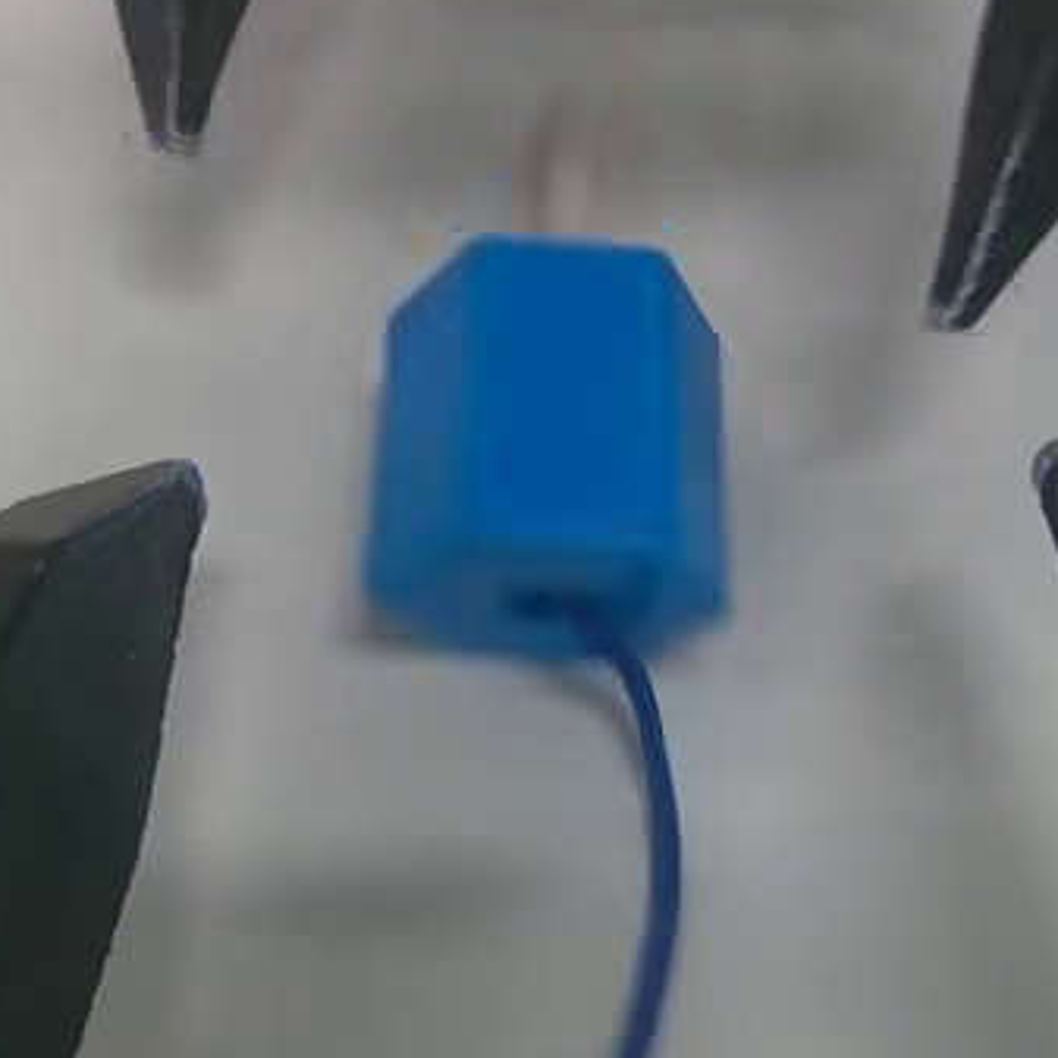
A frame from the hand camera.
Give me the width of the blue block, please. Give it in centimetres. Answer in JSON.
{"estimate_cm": 3.2}
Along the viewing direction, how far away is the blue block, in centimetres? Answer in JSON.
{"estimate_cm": 10.4}
